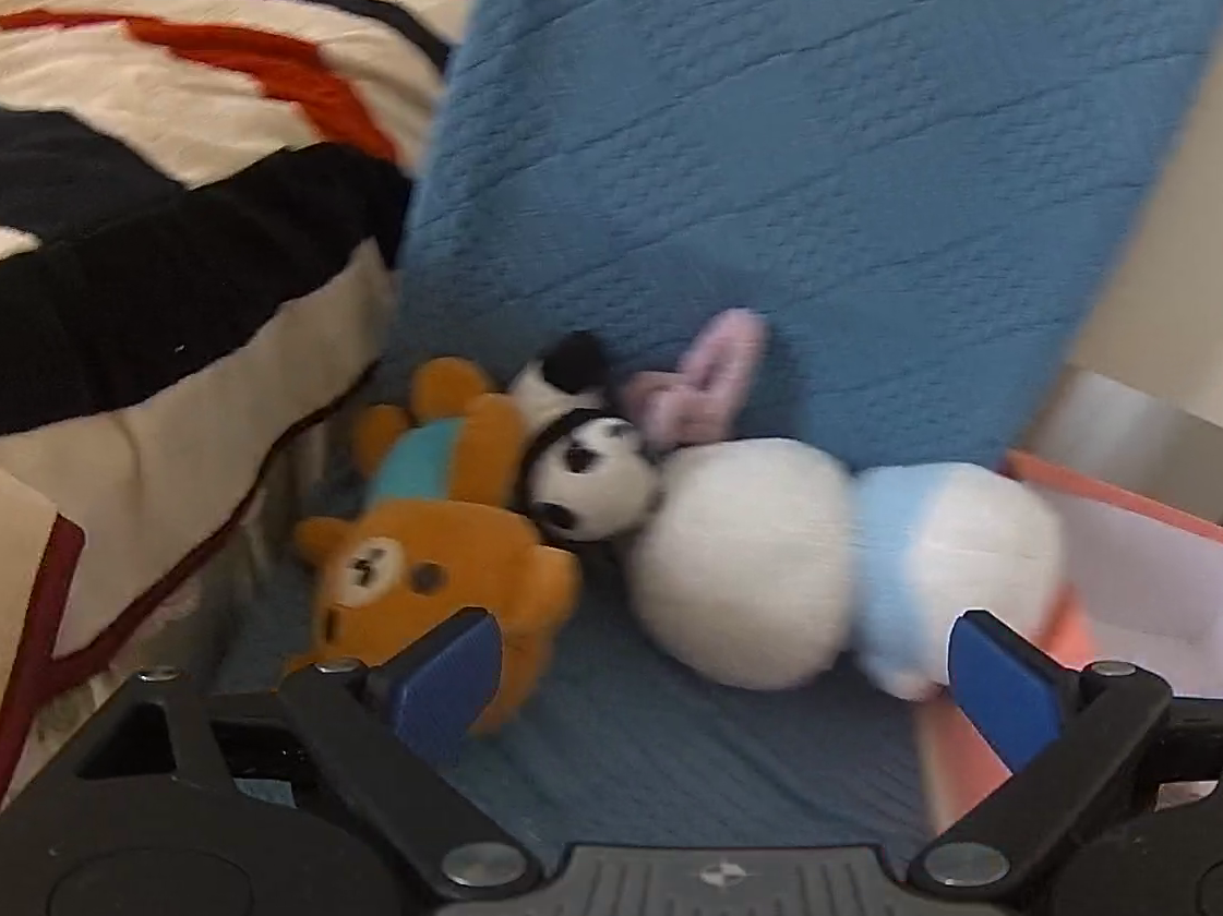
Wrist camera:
From the image, the width of the panda at pixel (591, 481) is estimated at 5.7 cm.
The depth of the pink box at pixel (1166, 590) is 60.3 cm.
